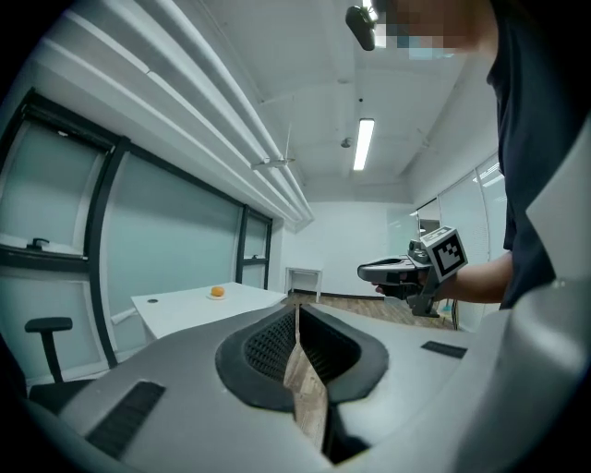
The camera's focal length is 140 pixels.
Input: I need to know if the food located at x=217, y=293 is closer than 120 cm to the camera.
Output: yes
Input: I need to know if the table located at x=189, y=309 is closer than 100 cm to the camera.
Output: yes
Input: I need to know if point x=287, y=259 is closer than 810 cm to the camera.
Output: yes
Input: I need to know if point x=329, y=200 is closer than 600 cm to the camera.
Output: yes
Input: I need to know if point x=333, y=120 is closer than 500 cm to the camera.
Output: yes
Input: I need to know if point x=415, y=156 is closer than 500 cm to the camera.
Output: yes
